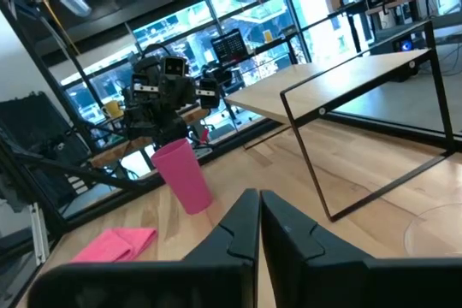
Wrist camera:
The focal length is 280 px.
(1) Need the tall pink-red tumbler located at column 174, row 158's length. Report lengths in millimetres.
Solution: Around 145 millimetres, longest side.
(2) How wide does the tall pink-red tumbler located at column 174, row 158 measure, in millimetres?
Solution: Just about 64 millimetres.
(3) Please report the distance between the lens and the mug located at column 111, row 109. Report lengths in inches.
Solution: Close to 78.4 inches.
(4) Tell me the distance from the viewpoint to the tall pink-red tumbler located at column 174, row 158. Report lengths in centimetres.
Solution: Its depth is about 49.0 centimetres.
